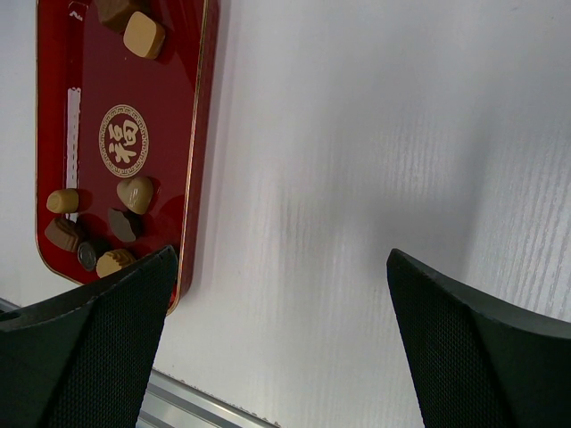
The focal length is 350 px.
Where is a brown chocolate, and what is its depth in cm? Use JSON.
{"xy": [64, 234], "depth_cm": 28.2}
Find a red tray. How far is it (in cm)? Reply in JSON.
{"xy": [94, 85], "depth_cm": 27.4}
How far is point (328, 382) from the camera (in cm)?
21.4
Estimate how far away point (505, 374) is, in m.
0.07
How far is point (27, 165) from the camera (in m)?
0.33
